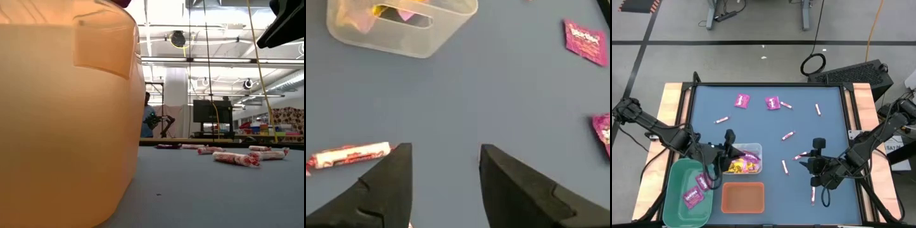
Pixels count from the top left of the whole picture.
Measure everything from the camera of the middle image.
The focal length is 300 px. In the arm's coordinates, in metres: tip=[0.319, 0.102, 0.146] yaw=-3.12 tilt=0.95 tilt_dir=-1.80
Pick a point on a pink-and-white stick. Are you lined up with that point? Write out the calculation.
Pink-and-white stick: at (350, 157)
Spot straight below the gripper: (368, 223)
Error right in the picture ≈ -0.022 m
Error up in the picture ≈ 0.048 m
Picture right, in the arm's axes = (cos(yaw), sin(yaw)) = (cos(-3.12), sin(-3.12)) = (-1.000, -0.022)
Picture up, in the arm's axes = (-sin(yaw), cos(yaw)) = (0.022, -1.000)
Move = error right · picture right + error up · picture up = -0.022 · (-1.000, -0.022) + 0.048 · (0.022, -1.000) = (0.023, -0.048) m
Goal = tip + move = (0.319, 0.102) + (0.023, -0.048) = (0.342, 0.054) m
Distance to move = √(0.023² + (-0.048)²) = 0.053 m
Lined up (within 0.02 m)? 0.053 ≥ 0.02, so no
